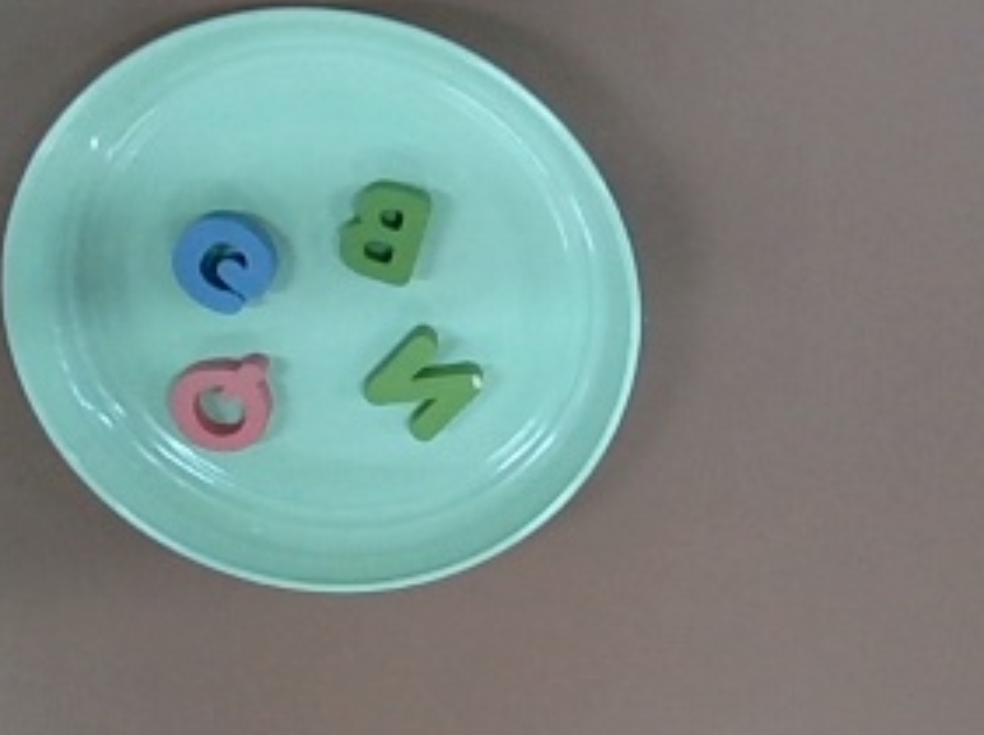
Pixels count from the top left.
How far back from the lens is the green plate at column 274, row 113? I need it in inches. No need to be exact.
16in.
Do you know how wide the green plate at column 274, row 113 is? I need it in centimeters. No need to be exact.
20cm.
